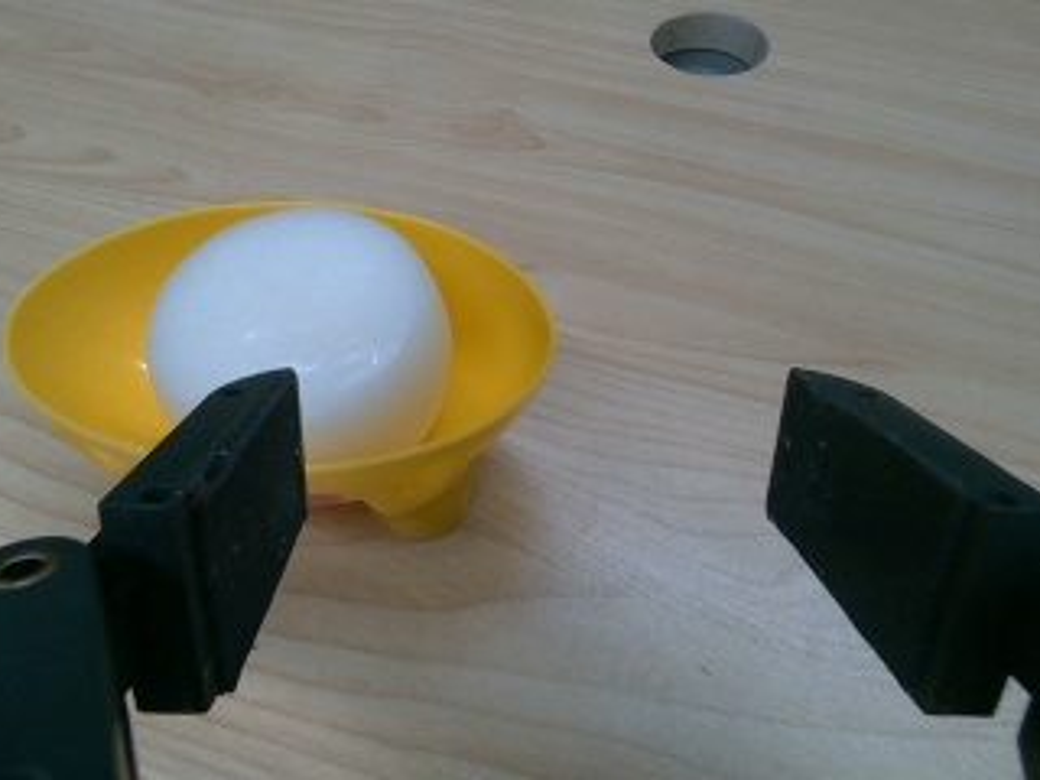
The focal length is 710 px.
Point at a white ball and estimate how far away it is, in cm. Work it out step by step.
Position in the image: (300, 294)
Edges: (165, 284), (448, 371)
Size in the image = √((448 - 165)² + (371 - 284)²) = 296 px
True size ≈ 6.5 cm
Distance = focal length × true size / size in the image = 710 × 6.5 / 296 = 15.6 cm
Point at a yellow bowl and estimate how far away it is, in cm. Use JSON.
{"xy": [76, 323], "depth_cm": 17.3}
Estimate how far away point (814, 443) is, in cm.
9.2
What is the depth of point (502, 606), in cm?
17.5
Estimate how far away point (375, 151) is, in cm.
27.8
